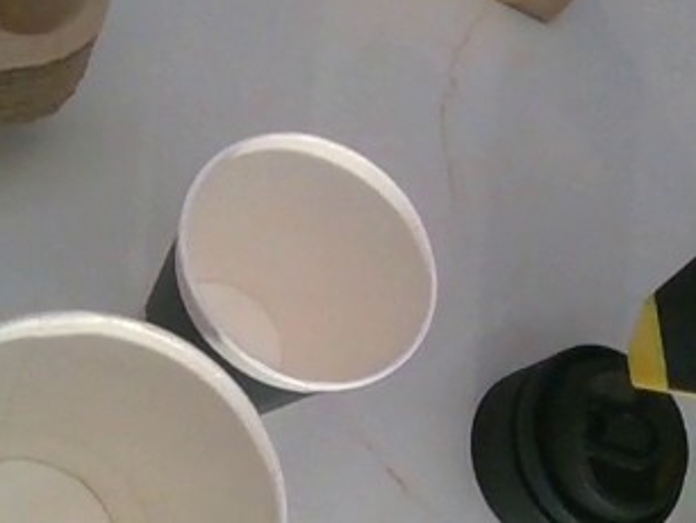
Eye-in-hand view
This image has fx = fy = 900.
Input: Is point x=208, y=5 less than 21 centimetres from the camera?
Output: No
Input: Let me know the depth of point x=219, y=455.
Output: 21.3 centimetres
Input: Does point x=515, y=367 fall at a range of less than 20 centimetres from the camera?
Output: No
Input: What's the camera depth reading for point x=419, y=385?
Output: 41.4 centimetres
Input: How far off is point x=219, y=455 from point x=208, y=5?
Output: 28.7 centimetres
